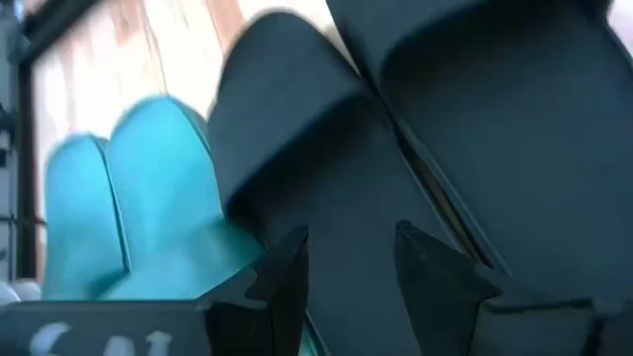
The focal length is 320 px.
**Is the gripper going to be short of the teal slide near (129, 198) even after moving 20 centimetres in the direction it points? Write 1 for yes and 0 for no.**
0

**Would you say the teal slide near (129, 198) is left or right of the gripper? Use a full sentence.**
To bring the tool in line with the teal slide near (129, 198), nudge it left.

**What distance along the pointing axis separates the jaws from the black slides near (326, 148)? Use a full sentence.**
Ignoring sideways offset, the black slides near (326, 148) is ahead of the fingertips along the gripper's pointing direction by 2.3 inches.

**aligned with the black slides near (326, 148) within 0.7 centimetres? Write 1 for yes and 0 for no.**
0

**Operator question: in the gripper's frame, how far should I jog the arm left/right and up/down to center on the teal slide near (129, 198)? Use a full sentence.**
To line the gripper up with the teal slide near (129, 198) in its own frame, it should move 5.5 inches left and 1.1 inches down.

